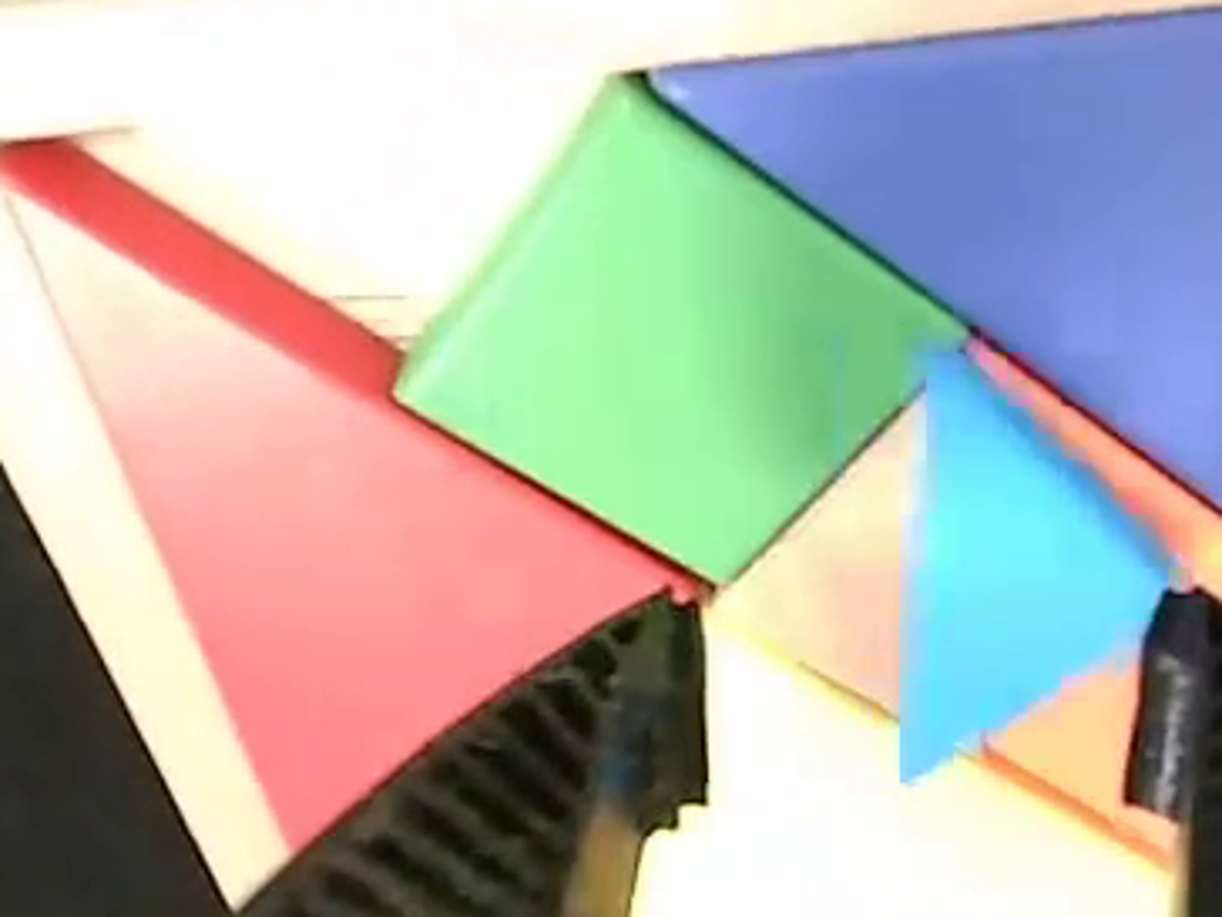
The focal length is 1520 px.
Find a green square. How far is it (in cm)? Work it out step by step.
Position in the image: (673, 327)
Opposite edges: (508, 228), (833, 477)
Apparent size = √((833 − 508)² + (477 − 228)²) = 409 px
Real size ≈ 3.7 cm
Distance from the camera = focal length × real size / apparent size = 1520 × 3.7 / 409 = 13.8 cm
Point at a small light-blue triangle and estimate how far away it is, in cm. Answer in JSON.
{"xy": [1012, 555], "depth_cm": 14.0}
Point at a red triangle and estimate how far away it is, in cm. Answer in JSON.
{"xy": [327, 512], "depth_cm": 14.3}
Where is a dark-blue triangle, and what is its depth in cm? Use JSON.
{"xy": [1065, 196], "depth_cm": 12.8}
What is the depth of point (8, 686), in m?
0.17
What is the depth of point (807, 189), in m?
0.13
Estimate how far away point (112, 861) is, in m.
0.18
